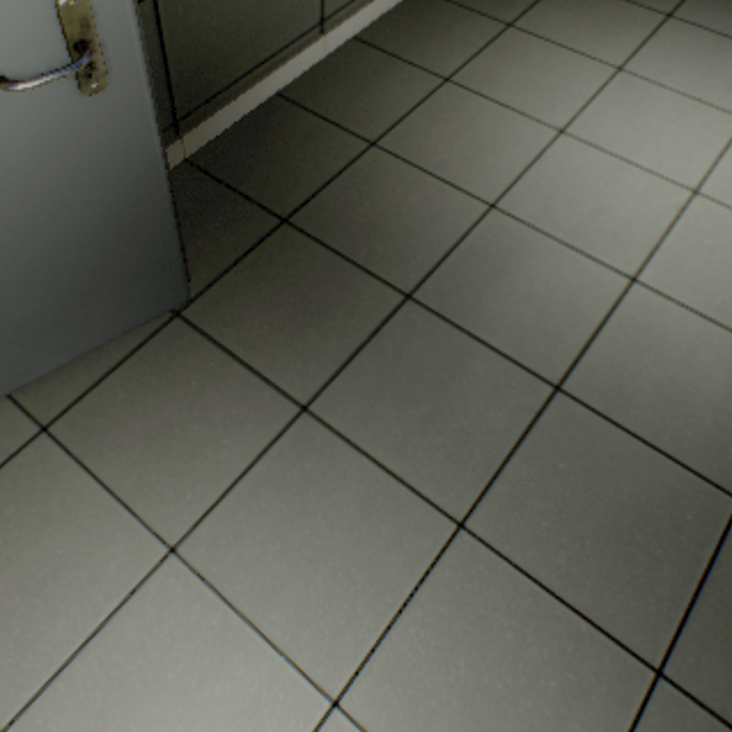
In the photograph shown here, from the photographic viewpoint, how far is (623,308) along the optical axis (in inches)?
90.9

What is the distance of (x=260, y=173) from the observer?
2.52 m

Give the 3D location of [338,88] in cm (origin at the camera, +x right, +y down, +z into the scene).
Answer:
(-12, -111, 280)

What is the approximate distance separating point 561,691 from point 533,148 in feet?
5.79

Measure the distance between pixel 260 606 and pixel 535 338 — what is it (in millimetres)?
1079

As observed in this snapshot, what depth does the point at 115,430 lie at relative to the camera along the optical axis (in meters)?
1.97

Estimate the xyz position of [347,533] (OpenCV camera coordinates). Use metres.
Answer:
(-0.06, 0.39, 1.88)

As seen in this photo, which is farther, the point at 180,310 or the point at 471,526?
the point at 180,310

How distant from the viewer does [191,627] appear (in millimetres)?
1736

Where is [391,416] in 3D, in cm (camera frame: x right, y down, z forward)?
(6, 12, 206)

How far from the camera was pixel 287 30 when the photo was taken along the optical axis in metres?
2.63

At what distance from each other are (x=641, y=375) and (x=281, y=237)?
115 centimetres

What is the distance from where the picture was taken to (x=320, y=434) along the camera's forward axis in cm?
201

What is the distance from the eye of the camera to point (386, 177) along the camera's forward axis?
2545 mm

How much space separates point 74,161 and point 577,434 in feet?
4.78

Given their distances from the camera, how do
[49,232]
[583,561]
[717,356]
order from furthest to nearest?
[717,356], [583,561], [49,232]

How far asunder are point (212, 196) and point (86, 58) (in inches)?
45.7

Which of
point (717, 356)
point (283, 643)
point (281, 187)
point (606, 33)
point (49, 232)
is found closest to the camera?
point (49, 232)

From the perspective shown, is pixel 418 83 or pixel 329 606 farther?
pixel 418 83

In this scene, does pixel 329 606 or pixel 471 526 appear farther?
pixel 471 526

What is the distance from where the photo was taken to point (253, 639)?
174 centimetres

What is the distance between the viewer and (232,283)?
226cm

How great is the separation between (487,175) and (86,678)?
76.5 inches
